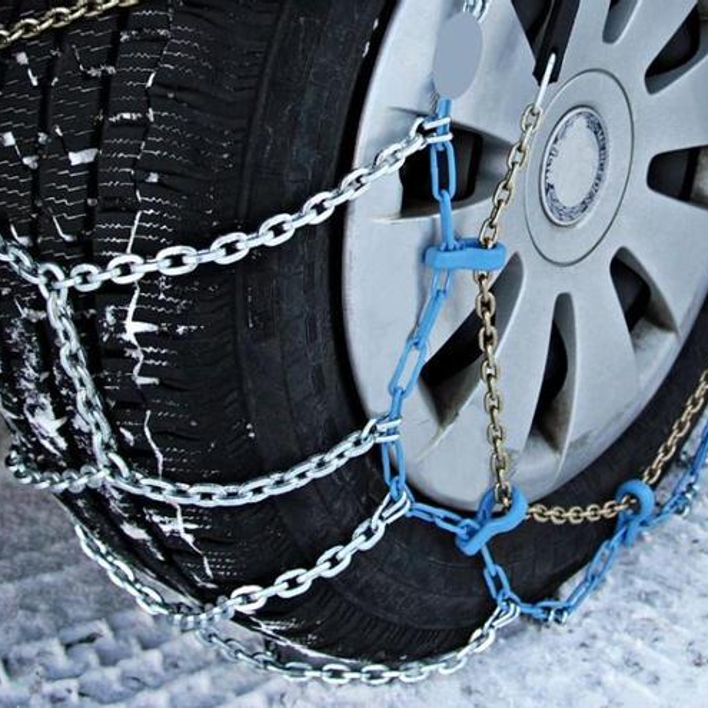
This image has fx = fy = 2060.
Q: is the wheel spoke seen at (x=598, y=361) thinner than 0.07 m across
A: yes
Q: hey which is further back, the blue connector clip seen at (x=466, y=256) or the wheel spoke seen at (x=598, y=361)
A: the wheel spoke
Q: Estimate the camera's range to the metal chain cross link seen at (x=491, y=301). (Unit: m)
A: about 1.18 m
